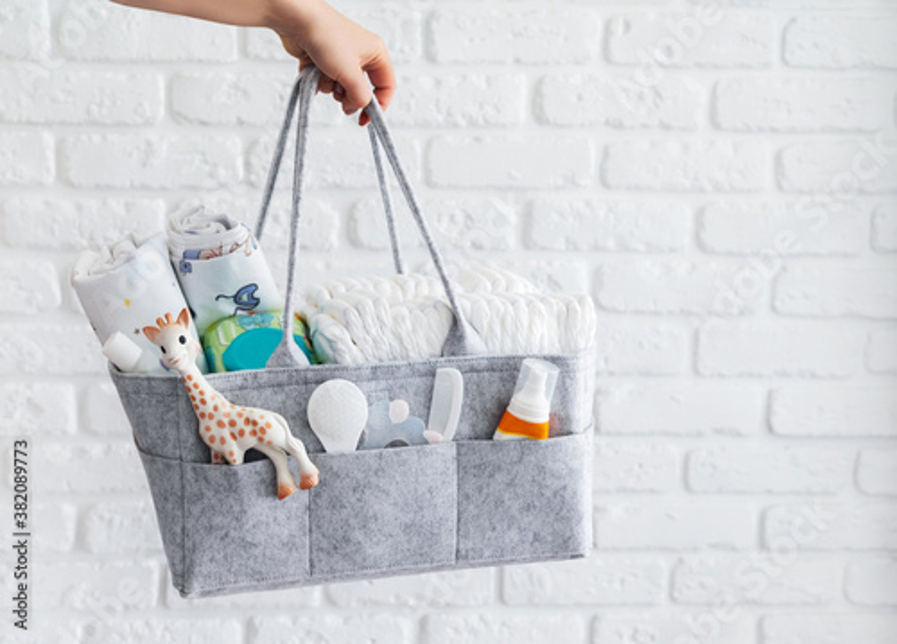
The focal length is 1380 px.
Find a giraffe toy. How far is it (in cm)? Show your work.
Position in the image: (226, 415)
Edges: (149, 327), (302, 488)
Size in the image = sqrt((302 - 149)^2 + (488 - 327)^2) = 222 px
Physical size: about 18.0 cm
Distance = focal length * physical size / size in the image = 1380 * 18.0 / 222 = 111.9 cm
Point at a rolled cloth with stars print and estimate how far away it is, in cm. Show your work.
Position in the image: (128, 289)
Edges: (104, 246), (203, 370)
Size in the image = sqrt((203 - 104)^2 + (370 - 246)^2) = 159 px
Physical size: about 12.8 cm
Distance = focal length * physical size / size in the image = 1380 * 12.8 / 159 = 111.1 cm
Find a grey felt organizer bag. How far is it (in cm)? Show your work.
Position in the image: (365, 485)
Edges: (142, 456), (591, 456)
Size in the image = 591 - 142 = 449 px
Physical size: about 38.0 cm
Distance = focal length * physical size / size in the image = 1380 * 38.0 / 449 = 116.8 cm
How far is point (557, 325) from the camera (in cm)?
118.6
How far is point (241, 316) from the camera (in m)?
1.168
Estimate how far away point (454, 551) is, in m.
1.191
